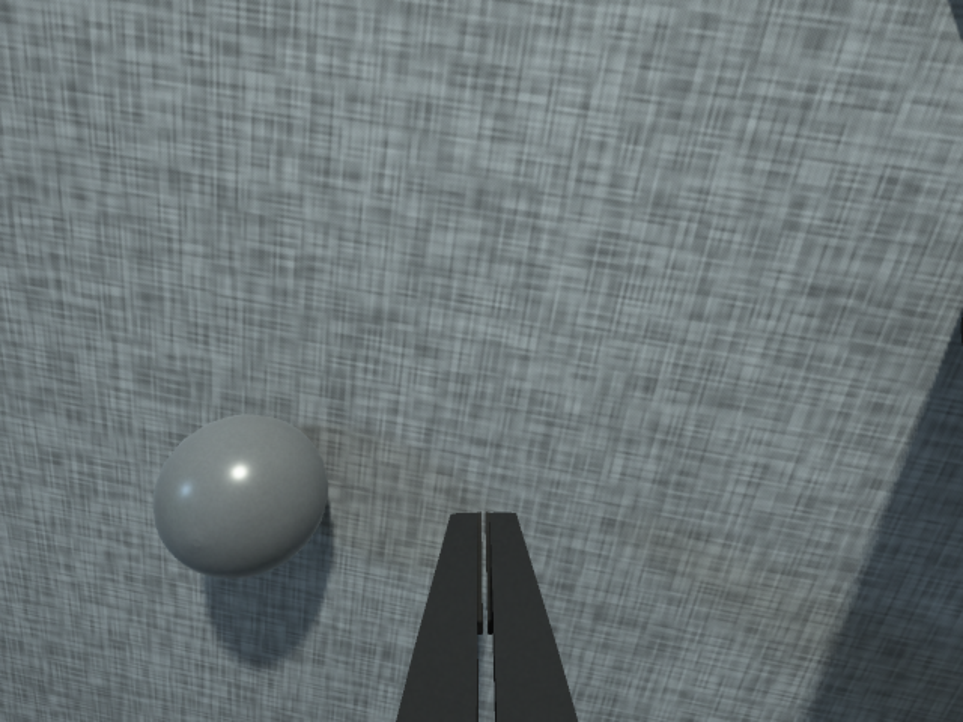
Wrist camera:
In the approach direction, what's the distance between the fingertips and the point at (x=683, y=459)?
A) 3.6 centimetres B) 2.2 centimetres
B
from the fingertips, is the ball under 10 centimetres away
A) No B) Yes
B
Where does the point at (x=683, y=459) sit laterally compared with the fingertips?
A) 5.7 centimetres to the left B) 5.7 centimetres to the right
B
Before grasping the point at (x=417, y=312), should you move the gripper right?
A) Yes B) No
B
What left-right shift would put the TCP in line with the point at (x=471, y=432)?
0.3 centimetres to the left
